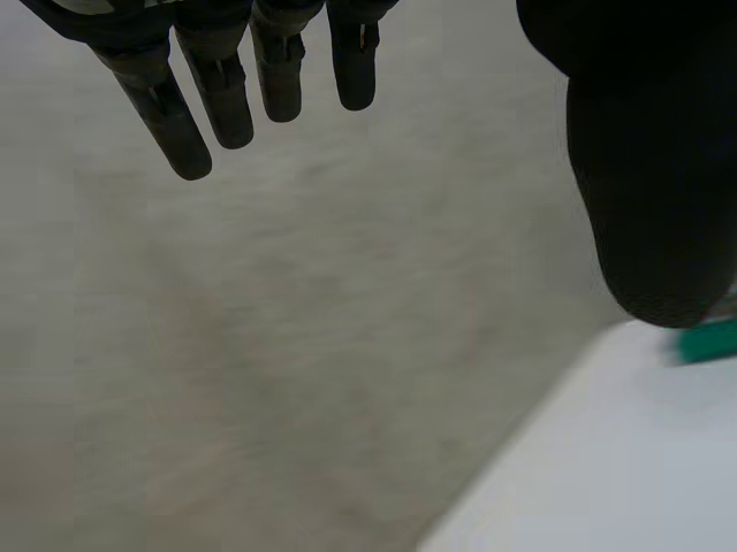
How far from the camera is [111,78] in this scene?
2.260 feet

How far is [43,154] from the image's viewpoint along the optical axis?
24.44 inches

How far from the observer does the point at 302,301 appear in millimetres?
701

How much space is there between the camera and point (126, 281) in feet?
2.01

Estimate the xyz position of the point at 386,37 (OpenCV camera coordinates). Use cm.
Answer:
(3.5, -51.5, 95.2)

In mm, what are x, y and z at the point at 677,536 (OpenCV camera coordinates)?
(261, 218, 380)

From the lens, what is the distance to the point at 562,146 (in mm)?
1062

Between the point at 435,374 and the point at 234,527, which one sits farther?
the point at 435,374

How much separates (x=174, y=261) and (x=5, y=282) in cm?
19.7

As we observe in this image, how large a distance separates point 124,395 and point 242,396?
146 millimetres

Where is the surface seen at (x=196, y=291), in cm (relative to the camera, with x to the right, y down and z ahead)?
(-24.8, 1.7, 64.5)

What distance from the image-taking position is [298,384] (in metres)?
0.66

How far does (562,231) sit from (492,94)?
350 mm

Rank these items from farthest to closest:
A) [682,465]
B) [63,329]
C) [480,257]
[480,257] > [63,329] > [682,465]

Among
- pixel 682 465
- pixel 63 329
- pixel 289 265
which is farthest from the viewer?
pixel 289 265

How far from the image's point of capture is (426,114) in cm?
92.7

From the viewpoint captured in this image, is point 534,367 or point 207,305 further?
point 534,367

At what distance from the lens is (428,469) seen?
69.6 cm

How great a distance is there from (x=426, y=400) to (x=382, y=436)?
3.75 inches

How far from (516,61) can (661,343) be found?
2.498 feet

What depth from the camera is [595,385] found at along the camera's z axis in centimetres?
70.2

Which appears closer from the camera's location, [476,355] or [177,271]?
[177,271]

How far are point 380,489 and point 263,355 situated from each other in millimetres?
260
